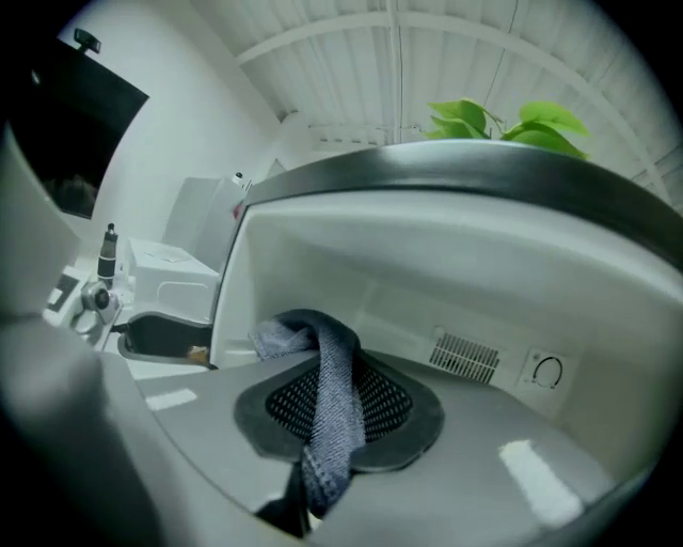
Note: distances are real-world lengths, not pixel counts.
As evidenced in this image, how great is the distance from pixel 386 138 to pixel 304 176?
7.661 ft

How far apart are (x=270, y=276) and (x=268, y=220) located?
5.4 cm

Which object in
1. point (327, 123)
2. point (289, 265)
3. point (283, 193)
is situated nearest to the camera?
point (283, 193)

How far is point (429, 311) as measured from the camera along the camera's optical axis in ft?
0.679

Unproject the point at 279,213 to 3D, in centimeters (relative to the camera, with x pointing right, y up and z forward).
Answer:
(-3.5, 3.0, 8.0)

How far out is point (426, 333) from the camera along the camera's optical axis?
20.4cm

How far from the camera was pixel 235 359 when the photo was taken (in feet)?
0.392

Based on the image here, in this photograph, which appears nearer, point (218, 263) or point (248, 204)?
point (248, 204)

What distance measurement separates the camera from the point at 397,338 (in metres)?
0.224

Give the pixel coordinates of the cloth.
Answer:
(339, 390)

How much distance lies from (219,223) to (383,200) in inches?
50.51

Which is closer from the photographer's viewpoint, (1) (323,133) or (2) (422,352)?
(2) (422,352)

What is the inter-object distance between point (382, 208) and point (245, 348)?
6.34 inches

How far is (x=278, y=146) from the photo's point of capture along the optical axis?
1.607 m

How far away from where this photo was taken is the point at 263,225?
0.360ft

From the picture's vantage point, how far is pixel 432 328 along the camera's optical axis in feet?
0.659

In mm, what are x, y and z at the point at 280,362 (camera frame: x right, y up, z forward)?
(-36, -52, 79)

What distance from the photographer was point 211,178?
84.0 cm
